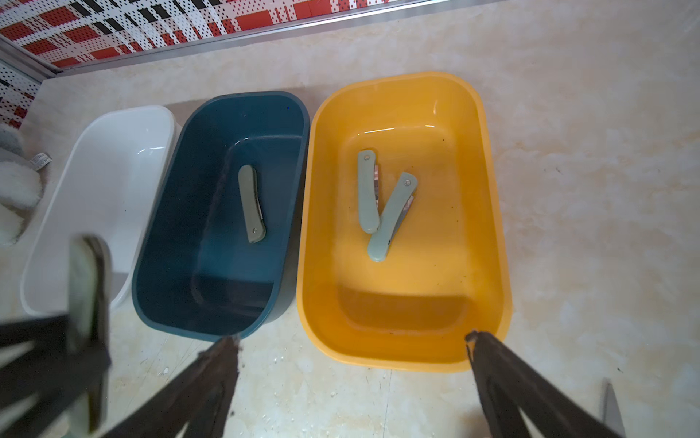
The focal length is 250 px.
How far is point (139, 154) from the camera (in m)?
0.386
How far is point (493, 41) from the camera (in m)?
0.319
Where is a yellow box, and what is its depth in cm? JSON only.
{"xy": [392, 314], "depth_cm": 24.7}
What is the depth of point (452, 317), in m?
0.234
